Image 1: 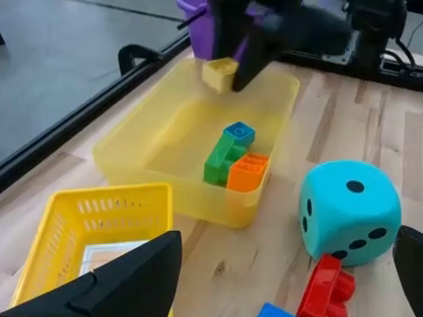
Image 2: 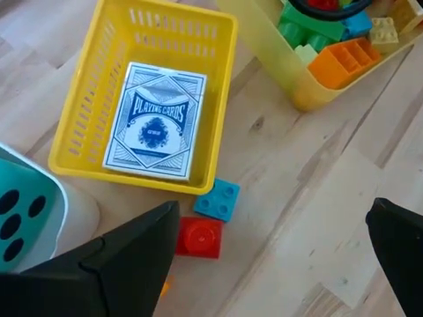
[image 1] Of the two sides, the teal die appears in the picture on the right.
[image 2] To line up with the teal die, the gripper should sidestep left.
